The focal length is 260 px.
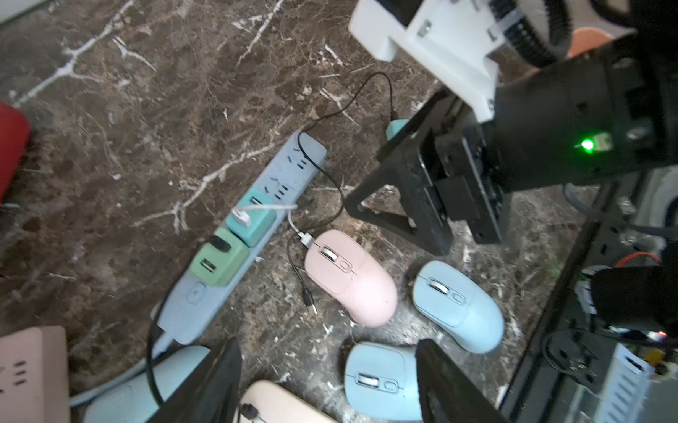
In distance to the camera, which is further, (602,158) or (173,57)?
(173,57)

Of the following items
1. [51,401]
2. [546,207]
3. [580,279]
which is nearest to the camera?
[51,401]

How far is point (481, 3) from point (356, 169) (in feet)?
0.704

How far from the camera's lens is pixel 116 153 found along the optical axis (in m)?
0.277

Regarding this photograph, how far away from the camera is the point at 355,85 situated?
36.0cm

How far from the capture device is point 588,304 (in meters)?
0.318

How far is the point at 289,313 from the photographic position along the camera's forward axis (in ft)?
0.885

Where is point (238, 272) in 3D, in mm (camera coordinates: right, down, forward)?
(-97, 55, 241)

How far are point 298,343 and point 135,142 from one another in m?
0.281

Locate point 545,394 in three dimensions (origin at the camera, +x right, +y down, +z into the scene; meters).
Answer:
(0.224, 0.187, 0.294)

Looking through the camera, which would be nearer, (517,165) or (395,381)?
(517,165)

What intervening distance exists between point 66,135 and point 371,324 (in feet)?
1.278

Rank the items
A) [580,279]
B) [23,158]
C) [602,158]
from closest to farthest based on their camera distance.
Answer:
[602,158], [23,158], [580,279]

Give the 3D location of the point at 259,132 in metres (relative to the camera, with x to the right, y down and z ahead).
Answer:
(-0.100, -0.092, 0.316)

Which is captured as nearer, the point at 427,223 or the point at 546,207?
the point at 427,223

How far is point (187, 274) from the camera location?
0.234 m

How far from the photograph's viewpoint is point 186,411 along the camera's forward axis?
2.41 inches

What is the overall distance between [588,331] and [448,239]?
0.959 feet

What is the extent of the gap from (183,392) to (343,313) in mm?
225

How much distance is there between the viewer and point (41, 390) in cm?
18.9

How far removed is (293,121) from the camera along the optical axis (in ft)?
1.076

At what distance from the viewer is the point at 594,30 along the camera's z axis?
12.84 inches

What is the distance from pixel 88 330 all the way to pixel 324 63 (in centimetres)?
39.5
